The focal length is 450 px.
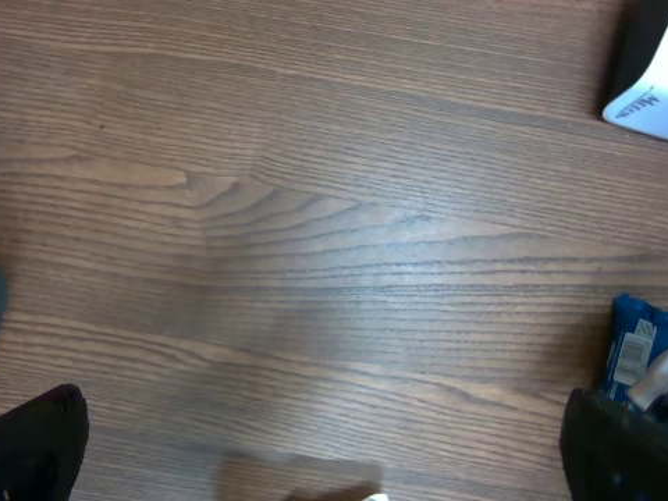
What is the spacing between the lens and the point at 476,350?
347 mm

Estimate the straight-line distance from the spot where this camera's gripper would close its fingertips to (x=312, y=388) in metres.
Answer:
0.25

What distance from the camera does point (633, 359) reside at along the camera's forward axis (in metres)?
0.33

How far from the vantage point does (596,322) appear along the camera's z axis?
356mm

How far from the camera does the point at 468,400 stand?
0.34 meters

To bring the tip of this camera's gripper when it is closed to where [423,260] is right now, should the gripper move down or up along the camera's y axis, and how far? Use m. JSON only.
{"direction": "up", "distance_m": 0.026}

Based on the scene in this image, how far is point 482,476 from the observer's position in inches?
13.46

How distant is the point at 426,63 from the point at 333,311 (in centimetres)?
20.7

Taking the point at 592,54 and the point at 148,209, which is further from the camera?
the point at 592,54

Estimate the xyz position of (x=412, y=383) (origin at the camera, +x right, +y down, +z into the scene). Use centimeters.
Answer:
(5.9, 10.0, 34.2)

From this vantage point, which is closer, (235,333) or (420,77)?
(235,333)

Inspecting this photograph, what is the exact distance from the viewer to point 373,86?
354 mm

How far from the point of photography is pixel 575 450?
86 mm

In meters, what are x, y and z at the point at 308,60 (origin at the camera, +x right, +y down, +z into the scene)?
(-0.020, -0.148, 0.351)

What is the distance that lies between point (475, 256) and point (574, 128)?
13.2cm

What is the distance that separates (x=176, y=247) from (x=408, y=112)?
20.6cm

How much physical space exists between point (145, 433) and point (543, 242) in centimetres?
33.4

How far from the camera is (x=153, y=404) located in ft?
1.07

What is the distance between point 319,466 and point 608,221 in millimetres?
294

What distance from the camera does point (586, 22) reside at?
370 mm

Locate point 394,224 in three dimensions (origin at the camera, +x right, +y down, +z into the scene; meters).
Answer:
(0.046, -0.020, 0.348)

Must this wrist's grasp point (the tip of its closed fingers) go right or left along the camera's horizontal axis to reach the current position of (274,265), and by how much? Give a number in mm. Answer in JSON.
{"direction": "left", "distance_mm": 41}

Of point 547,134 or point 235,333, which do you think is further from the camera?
point 547,134

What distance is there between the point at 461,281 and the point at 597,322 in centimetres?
11.3

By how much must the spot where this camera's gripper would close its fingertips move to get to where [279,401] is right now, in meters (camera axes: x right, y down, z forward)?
(-0.037, 0.078, 0.239)
